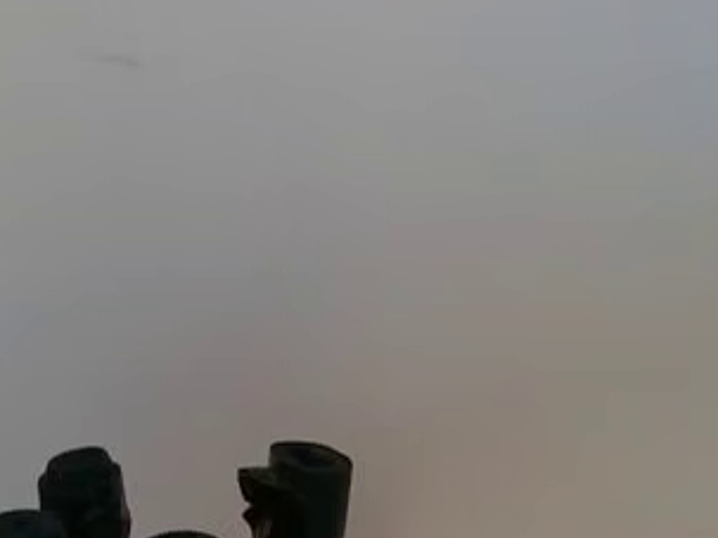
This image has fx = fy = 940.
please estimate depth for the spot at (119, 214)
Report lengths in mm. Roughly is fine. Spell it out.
Five hundred ninety-nine millimetres
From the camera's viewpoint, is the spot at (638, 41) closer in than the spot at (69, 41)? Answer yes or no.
Yes
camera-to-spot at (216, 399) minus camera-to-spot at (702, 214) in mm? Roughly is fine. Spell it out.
One hundred fifteen millimetres
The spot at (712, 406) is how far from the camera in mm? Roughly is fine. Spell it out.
Five hundred ten millimetres
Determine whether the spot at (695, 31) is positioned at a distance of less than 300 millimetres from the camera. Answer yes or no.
No
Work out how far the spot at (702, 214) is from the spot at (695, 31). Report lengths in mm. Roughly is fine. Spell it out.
Ninety-two millimetres
